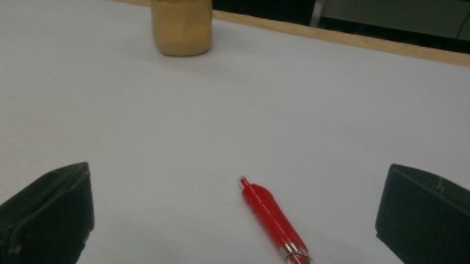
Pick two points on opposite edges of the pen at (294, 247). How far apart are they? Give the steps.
True size ≈ 1.4 cm
Opposite edges: (283, 256), (303, 242)
Size in the image = √((303 - 283)² + (256 - 242)²) = 24 px
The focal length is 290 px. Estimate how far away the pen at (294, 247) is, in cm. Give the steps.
Distance = focal length × true size / size in the image = 290 × 1.4 / 24 = 16.9 cm
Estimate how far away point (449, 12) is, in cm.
133.6
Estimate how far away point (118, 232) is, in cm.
17.0
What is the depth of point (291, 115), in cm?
25.5
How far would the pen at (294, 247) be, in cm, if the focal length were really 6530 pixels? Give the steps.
Distance = focal length × true size / size in the image = 6530 × 1.4 / 24 = 380.9 cm
